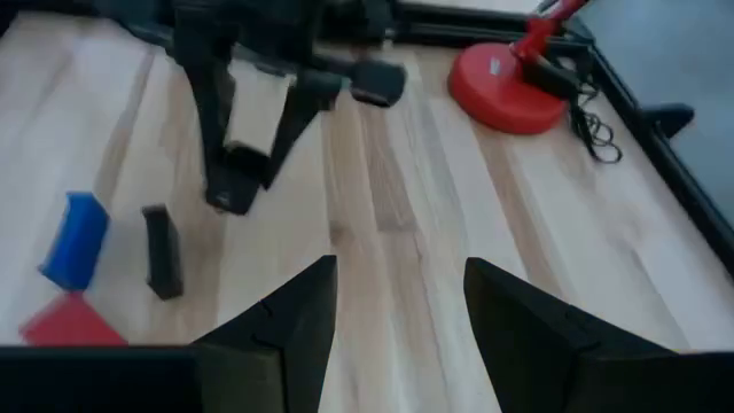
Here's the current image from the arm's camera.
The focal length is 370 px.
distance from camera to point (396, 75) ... 22.5 cm
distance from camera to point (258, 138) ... 37.1 cm
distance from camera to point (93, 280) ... 27.1 cm
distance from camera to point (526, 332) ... 7.2 cm
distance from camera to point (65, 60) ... 38.7 cm
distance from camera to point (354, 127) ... 40.2 cm
